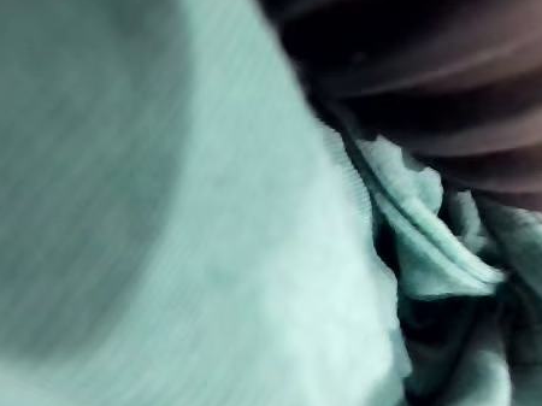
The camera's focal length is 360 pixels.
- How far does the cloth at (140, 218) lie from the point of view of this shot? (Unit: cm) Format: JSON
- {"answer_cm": 4.8}
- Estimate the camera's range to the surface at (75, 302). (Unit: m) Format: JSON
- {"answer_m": 0.046}
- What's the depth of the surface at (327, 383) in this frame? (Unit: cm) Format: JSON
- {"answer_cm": 6.1}
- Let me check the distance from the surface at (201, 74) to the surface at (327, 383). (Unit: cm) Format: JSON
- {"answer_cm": 5.2}
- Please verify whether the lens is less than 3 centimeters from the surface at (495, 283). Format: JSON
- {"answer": false}
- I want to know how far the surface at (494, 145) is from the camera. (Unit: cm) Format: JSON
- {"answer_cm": 6.3}
